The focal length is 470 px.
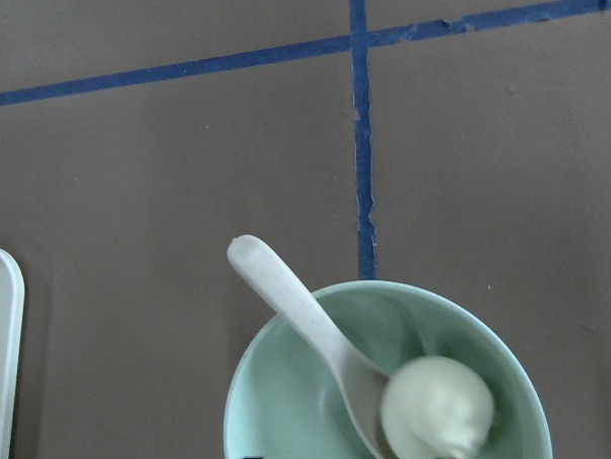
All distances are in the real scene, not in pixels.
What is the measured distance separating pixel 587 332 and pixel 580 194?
0.069 m

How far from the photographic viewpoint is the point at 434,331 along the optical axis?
22.0 cm

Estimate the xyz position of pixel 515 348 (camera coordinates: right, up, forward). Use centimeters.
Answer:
(10.7, -6.1, 23.9)

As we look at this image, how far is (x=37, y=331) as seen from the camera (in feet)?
1.048

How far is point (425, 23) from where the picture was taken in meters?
0.266

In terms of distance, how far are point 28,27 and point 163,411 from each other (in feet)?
0.960

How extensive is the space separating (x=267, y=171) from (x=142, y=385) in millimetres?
155

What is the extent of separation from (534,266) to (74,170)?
295mm

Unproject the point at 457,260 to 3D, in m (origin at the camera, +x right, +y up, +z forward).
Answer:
(0.081, -0.017, 0.250)

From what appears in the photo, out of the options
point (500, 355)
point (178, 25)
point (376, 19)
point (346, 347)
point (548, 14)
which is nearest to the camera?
point (500, 355)

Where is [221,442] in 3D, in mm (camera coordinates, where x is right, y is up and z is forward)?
(-49, -125, 277)

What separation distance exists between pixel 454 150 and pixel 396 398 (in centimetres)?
13.4

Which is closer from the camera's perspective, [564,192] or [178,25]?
[564,192]

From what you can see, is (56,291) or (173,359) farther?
(56,291)

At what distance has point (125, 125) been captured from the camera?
0.316 m

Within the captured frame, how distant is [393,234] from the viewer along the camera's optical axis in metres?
0.261

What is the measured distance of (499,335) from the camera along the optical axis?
0.792ft

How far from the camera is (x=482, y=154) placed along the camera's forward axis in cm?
25.2

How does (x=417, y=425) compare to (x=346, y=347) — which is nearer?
(x=417, y=425)

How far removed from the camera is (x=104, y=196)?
1.033 ft

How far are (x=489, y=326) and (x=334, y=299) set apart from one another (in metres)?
0.089

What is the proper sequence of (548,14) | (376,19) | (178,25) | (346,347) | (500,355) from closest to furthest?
(500,355), (346,347), (548,14), (376,19), (178,25)

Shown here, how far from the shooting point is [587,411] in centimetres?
22.8
